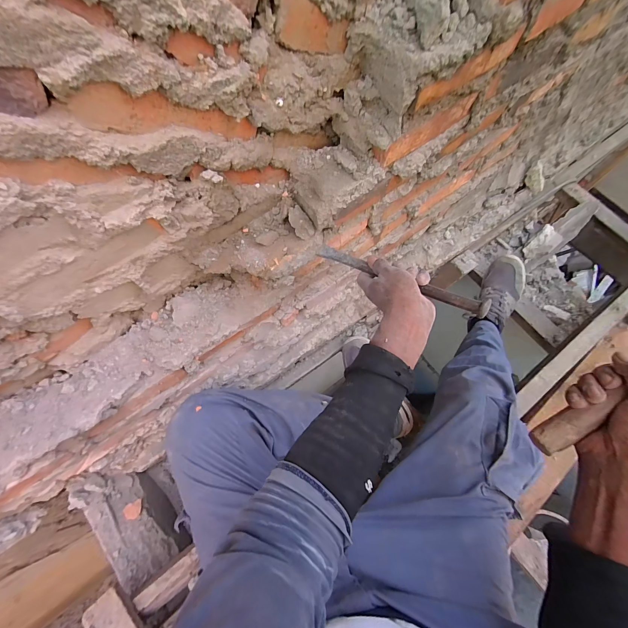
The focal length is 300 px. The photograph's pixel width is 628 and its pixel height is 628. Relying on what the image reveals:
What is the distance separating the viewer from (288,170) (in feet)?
1.486

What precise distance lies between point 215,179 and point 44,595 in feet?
7.466

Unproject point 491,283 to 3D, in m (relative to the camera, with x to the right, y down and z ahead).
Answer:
(0.528, -0.089, 0.854)

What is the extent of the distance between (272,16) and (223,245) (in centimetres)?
27.0

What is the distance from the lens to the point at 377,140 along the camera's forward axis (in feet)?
1.335

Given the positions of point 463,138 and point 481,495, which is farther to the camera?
point 463,138

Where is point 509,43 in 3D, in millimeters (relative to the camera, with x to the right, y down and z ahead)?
(257, -353, 391)

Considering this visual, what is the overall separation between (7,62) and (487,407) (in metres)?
0.694

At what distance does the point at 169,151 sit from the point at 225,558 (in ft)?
1.283

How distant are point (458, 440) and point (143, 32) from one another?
0.629 m

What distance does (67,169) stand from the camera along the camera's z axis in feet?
0.984

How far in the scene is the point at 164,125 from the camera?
1.052ft

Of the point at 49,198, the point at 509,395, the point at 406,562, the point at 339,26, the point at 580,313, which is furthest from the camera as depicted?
the point at 580,313

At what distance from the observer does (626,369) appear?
0.294 meters

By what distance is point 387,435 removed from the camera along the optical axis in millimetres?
311

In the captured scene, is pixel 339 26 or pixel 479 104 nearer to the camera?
pixel 339 26

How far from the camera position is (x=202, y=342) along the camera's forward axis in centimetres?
50.6

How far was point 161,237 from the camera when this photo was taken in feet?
1.314

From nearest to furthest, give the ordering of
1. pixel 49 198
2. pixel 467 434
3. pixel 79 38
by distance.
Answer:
pixel 79 38, pixel 49 198, pixel 467 434

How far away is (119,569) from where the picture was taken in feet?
1.790

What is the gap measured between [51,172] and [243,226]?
226 millimetres

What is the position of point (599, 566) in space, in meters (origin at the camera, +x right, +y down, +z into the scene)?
(0.286, 0.252, 0.270)

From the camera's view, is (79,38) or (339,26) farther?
(339,26)
